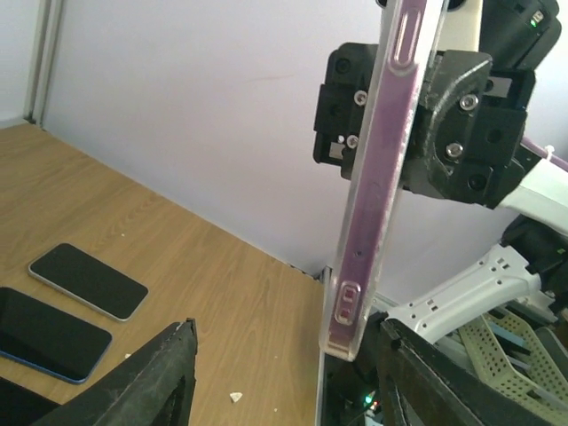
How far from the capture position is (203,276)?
1.991ft

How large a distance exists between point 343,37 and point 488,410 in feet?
2.143

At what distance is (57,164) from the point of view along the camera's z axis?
2.097ft

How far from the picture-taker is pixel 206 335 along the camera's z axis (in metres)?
0.513

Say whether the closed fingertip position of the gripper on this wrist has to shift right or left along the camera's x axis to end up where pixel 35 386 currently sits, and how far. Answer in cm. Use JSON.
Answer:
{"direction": "left", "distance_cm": 25.8}

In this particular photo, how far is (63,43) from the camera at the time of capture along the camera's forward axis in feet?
2.215

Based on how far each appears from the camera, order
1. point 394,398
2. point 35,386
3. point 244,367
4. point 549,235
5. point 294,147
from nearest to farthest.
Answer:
1. point 394,398
2. point 35,386
3. point 549,235
4. point 244,367
5. point 294,147

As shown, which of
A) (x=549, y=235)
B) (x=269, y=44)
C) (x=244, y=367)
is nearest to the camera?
(x=549, y=235)

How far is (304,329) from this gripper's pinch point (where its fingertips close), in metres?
0.561

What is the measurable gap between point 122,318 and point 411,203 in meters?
0.573

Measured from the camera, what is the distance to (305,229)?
2.578ft

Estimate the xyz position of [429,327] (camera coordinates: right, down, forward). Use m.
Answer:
(0.194, 0.146, 0.459)

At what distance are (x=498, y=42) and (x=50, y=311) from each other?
0.515 meters

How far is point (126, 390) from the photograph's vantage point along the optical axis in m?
0.062

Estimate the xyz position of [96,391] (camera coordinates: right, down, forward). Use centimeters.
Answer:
(-3.3, 3.1, 6.0)

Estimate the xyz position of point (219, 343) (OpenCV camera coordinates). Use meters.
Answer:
(-0.094, 0.187, 0.516)

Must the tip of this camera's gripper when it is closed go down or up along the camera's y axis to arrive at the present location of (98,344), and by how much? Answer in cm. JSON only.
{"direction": "down", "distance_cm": 12.1}

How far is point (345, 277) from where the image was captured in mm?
88

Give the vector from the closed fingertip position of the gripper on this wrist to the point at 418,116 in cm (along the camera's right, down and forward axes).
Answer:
(4.0, -6.4, 0.9)

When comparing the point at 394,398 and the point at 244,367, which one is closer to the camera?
the point at 394,398

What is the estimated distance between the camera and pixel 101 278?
49.0 cm

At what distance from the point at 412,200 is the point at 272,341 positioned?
0.402m

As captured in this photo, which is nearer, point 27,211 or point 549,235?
point 549,235

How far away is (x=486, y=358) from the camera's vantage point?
0.758 meters

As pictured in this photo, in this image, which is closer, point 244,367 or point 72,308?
point 72,308

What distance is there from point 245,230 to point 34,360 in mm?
486

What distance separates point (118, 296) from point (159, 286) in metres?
0.069
